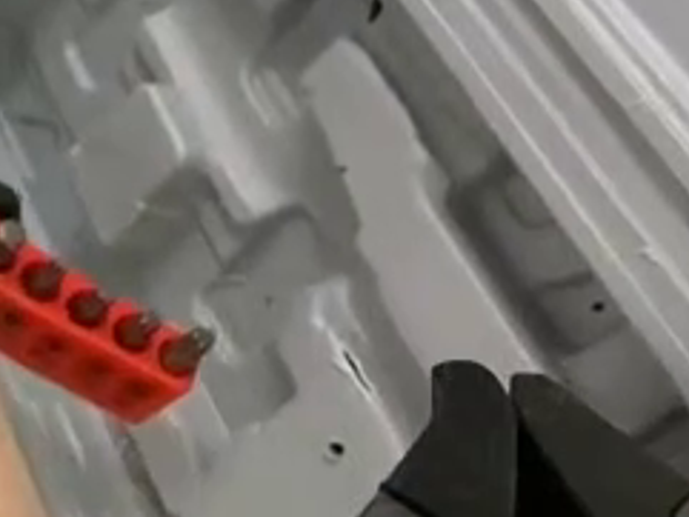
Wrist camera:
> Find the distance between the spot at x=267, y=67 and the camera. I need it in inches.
7.2 in
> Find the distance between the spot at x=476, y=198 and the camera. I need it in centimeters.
15.0 cm
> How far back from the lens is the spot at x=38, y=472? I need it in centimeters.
20.9 cm
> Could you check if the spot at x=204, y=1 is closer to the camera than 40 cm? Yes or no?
yes
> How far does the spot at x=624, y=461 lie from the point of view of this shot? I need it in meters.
0.078 m
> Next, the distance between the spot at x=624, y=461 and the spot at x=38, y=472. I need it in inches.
6.4 in
